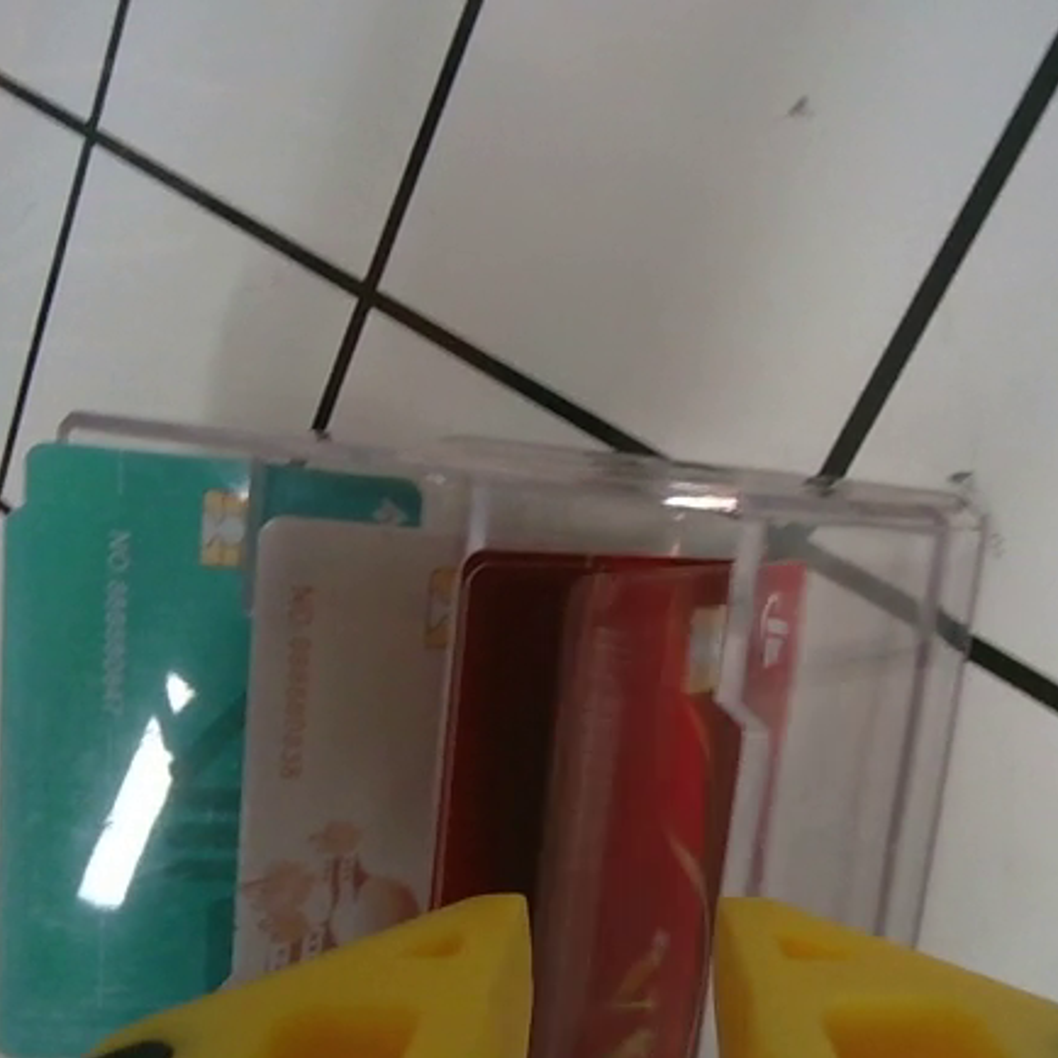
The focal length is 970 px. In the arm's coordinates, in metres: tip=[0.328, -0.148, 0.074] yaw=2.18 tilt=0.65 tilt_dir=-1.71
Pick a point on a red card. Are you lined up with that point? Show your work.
Red card: at (649, 827)
Spot straight below the gripper: (733, 860)
Error right in the picture ≈ -0.010 m
Error up in the picture ≈ 0.003 m
Picture right, in the arm's axes = (cos(yaw), sin(yaw)) = (cos(2.18), sin(2.18)) = (-0.572, 0.820)
Picture up, in the arm's axes = (-sin(yaw), cos(yaw)) = (-0.820, -0.572)
Move = error right × picture right + error up × picture up = -0.010 × (-0.572, 0.820) + 0.003 × (-0.820, -0.572) = (0.003, -0.010) m
Target = tip + move = (0.328, -0.148) + (0.003, -0.010) = (0.331, -0.158) m
Distance to move = √(0.003² + (-0.010)²) = 0.010 m
Lined up (within 0.02 m)? 0.010 < 0.02, so yes
